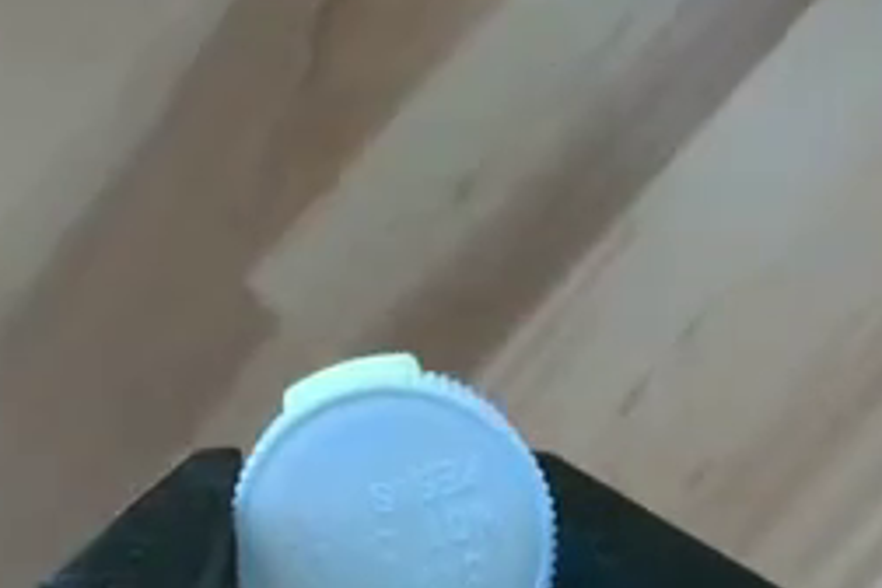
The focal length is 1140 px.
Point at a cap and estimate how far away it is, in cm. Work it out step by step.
Pixel: (397, 512)
Opposite edges: (236, 528), (554, 528)
Apparent span = 554 - 236 = 318 px
True span ≈ 2.5 cm
Depth = focal length × true span / apparent span = 1140 × 2.5 / 318 = 9.0 cm
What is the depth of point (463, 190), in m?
0.23
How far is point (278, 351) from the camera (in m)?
0.23
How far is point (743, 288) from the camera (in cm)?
22.2
